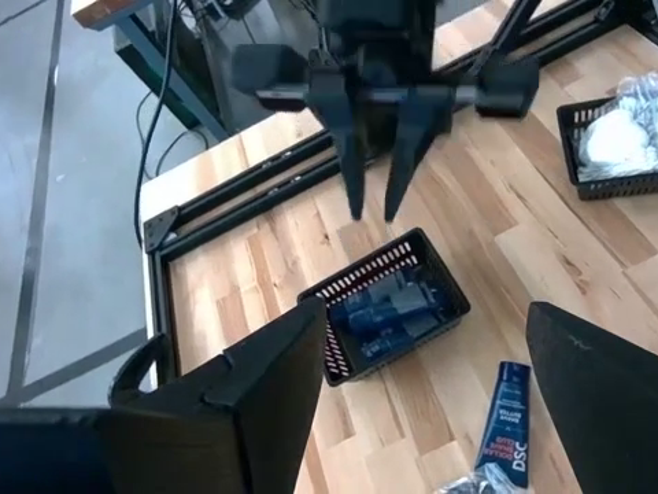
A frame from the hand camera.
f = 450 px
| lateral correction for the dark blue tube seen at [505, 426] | 9.4 cm right |
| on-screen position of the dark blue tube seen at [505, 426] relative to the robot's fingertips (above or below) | below |
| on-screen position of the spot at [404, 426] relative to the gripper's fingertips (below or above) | below |
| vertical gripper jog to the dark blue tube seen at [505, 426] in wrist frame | 22.7 cm down |
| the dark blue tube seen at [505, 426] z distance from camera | 39.6 cm |
